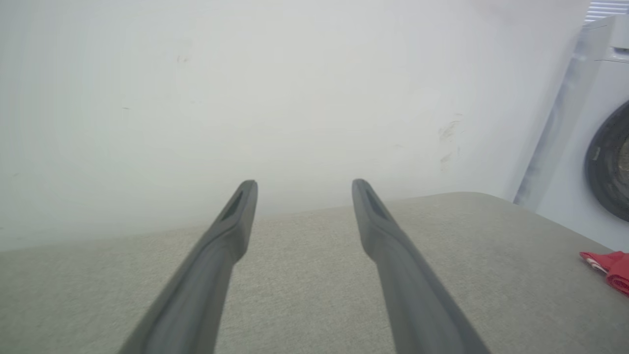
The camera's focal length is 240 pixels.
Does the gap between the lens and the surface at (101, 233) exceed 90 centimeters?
nope

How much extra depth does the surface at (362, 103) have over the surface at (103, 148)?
16 centimeters

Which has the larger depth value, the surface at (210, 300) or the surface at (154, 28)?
the surface at (154, 28)

